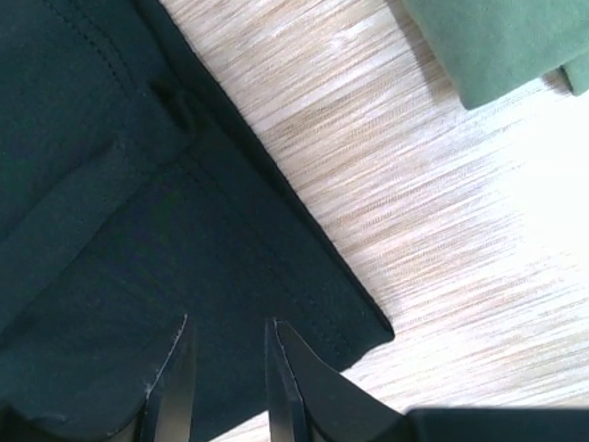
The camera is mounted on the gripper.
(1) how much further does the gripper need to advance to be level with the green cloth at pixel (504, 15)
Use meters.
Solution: Close to 0.042 m.
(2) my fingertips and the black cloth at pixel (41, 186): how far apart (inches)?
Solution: Something like 4.0 in.
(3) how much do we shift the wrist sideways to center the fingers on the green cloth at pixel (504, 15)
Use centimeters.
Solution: From here, 6.6 cm to the right.
